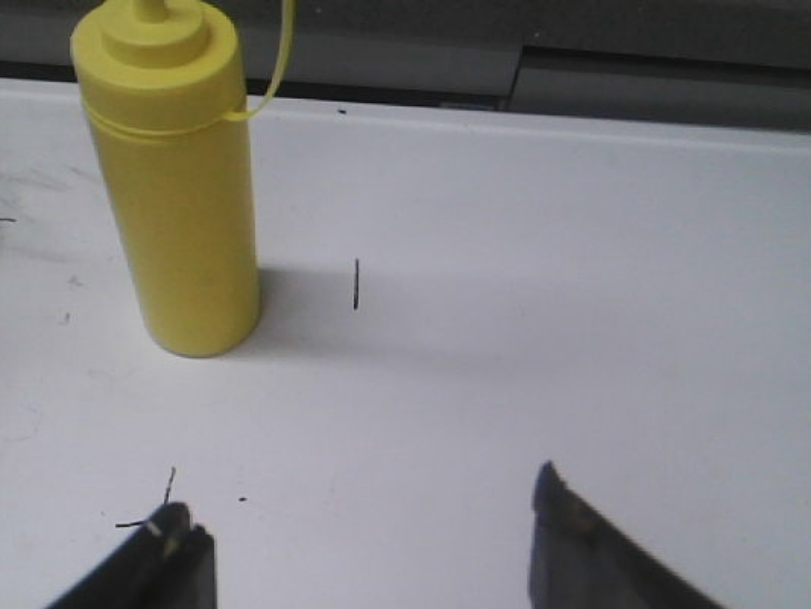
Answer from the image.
Input: What is the separation between the fingertips and the bottle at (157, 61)? In m, please.
Output: Roughly 0.208 m
